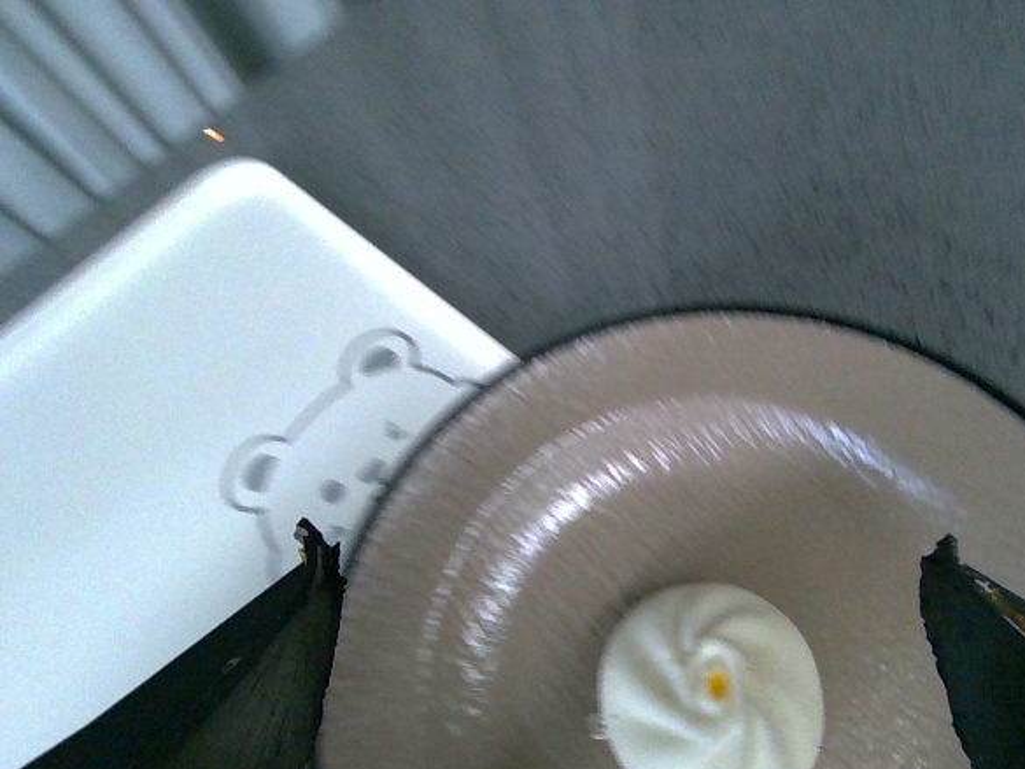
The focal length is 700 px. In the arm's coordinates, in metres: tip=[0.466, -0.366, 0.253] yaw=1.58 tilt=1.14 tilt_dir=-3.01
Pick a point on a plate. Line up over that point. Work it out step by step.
Plate: pixel (780, 456)
Going straight down, the gripper lands at: (681, 719)
Error right in the image ≈ 0.036 m
Error up in the image ≈ 0.070 m
Image right, in the arm's axes = (cos(yaw), sin(yaw)) = (cos(1.58), sin(1.58)) = (-0.009, 1.000)
Image up, in the arm's axes = (-sin(yaw), cos(yaw)) = (-1.000, -0.009)
Move = error right * image right + error up * image up = 0.036 * (-0.009, 1.000) + 0.070 * (-1.000, -0.009) = (-0.070, 0.035) m
Goal = tip + move = (0.466, -0.366) + (-0.070, 0.035) = (0.396, -0.331) m
Distance to move = sqrt((-0.070)^2 + 0.035^2) = 0.078 m
Lined up to begin with (within 0.02 m)? 0.078 >= 0.02, so no
